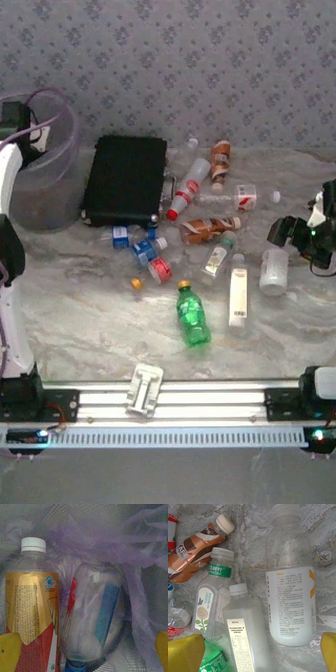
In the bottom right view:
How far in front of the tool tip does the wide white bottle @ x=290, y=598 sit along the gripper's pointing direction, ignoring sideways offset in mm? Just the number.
76

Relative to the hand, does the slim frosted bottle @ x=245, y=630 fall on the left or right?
left

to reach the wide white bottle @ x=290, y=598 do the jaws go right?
Yep

